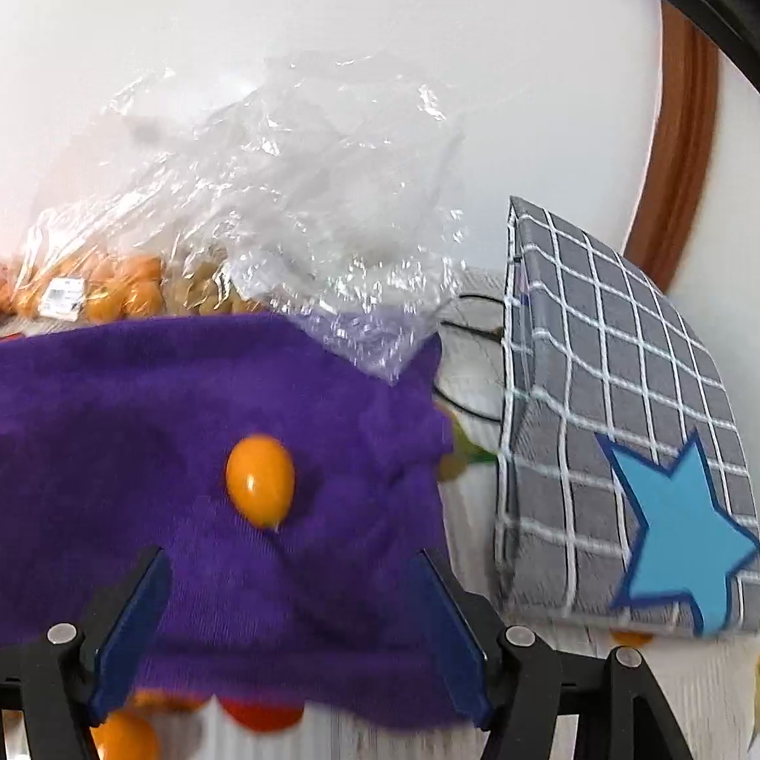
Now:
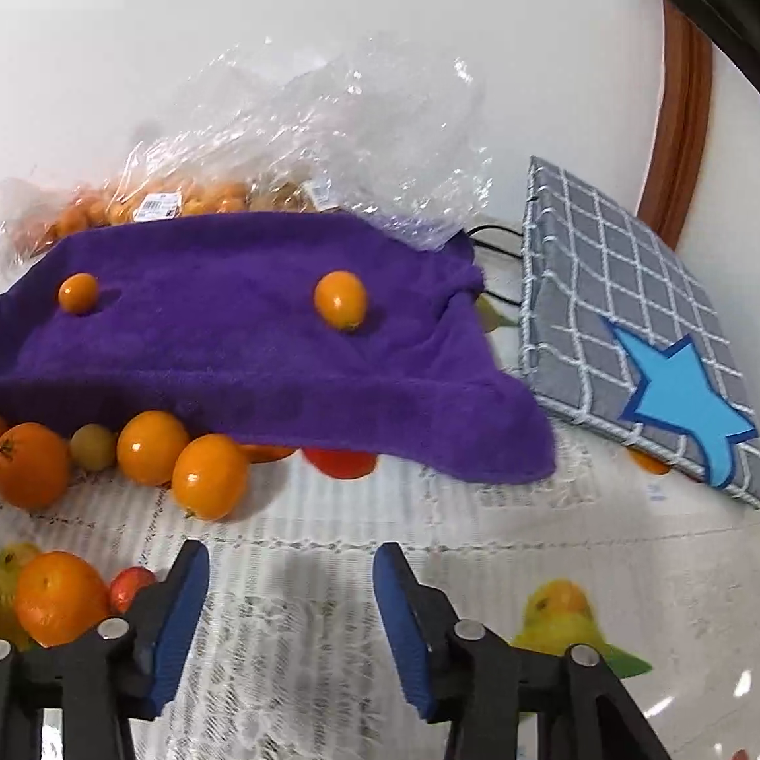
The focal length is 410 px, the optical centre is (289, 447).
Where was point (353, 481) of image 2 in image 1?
[279, 734]
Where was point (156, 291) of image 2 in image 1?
[53, 442]
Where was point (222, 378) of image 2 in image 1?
hidden
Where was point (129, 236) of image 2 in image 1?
[25, 355]
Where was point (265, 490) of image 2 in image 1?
[183, 747]
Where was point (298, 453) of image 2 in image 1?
[215, 702]
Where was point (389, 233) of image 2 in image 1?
[330, 347]
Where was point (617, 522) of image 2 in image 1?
hidden
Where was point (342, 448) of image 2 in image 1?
[264, 700]
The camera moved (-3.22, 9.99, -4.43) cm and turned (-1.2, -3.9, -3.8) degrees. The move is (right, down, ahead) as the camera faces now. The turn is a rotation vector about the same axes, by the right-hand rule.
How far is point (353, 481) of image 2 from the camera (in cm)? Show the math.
In image 1: (279, 734)
Lens distortion: too large to triangulate
Estimated depth: about 18.3 cm
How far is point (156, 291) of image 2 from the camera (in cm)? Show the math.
In image 1: (53, 442)
Lens distortion: too large to triangulate
Estimated depth: about 28.1 cm
